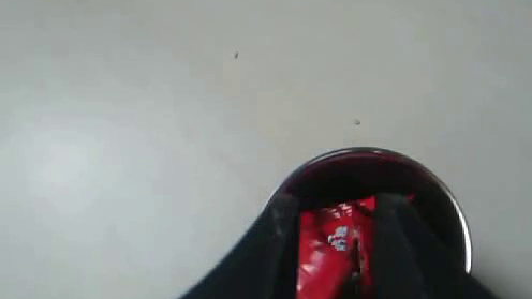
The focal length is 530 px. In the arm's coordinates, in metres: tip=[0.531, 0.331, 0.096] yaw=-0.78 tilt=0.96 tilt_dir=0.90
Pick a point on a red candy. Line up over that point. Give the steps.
Red candy: at (323, 275)
Where the gripper would land: (354, 272)
Error right in the picture ≈ -0.009 m
Error up in the picture ≈ -0.001 m
Picture right, in the arm's axes = (cos(yaw), sin(yaw)) = (cos(-0.78), sin(-0.78)) = (0.711, -0.703)
Picture up, in the arm's axes = (-sin(yaw), cos(yaw)) = (0.703, 0.711)
Move = error right × picture right + error up × picture up = -0.009 × (0.711, -0.703) + (-0.001) × (0.703, 0.711) = (-0.007, 0.006) m
Goal = tip + move = (0.531, 0.331) + (-0.007, 0.006) = (0.524, 0.337) m
Distance to move = √((-0.007)² + 0.006²) = 0.009 m
Lined up before moving (within 0.02 m)? 0.009 < 0.02, so yes
